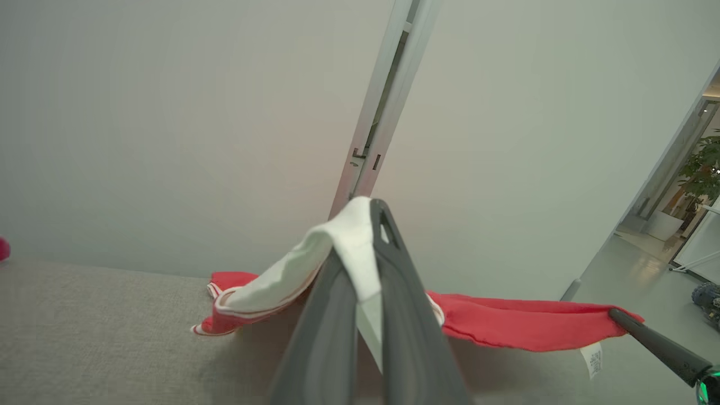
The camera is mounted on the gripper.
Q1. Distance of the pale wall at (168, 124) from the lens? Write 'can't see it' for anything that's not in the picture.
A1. ~452 mm

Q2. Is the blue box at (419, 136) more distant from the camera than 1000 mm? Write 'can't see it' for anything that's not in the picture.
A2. can't see it

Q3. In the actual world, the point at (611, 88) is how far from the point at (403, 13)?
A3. ~602 mm

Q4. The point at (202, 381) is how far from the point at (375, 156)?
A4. ~466 mm

